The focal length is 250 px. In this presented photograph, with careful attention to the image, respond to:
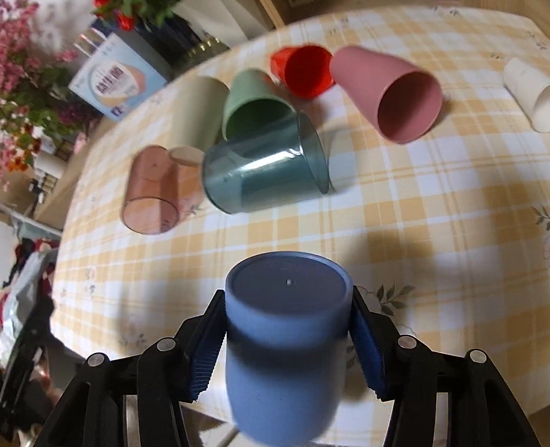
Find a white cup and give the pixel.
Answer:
(537, 94)

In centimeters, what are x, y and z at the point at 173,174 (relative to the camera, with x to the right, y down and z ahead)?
(-12.3, -6.0, 28.4)

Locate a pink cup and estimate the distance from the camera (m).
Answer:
(394, 92), 0.207 m

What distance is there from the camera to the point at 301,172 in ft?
0.568

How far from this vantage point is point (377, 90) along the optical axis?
0.516 ft

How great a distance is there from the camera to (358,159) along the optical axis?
21.4 cm

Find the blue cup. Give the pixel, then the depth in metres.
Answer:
(283, 344), 0.082 metres

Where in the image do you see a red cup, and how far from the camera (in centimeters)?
(304, 70), 25.0 centimeters

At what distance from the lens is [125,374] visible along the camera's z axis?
0.062 meters

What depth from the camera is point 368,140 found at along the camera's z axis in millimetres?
216

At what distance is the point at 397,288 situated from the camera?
16.2cm

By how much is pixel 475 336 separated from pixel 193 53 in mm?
855

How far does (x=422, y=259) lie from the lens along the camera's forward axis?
0.161m

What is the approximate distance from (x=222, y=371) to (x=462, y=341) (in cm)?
20.2

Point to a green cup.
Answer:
(253,104)

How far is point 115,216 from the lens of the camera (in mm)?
379

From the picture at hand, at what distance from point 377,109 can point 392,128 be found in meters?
0.050

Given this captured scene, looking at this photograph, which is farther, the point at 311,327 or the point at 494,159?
the point at 494,159

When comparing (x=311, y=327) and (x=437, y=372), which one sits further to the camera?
(x=311, y=327)

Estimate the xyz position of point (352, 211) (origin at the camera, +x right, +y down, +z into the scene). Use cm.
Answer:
(6.3, -1.1, 20.0)

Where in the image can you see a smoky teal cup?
(264,173)

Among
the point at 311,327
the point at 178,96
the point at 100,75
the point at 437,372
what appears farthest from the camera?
the point at 100,75

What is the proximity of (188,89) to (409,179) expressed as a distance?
275 millimetres
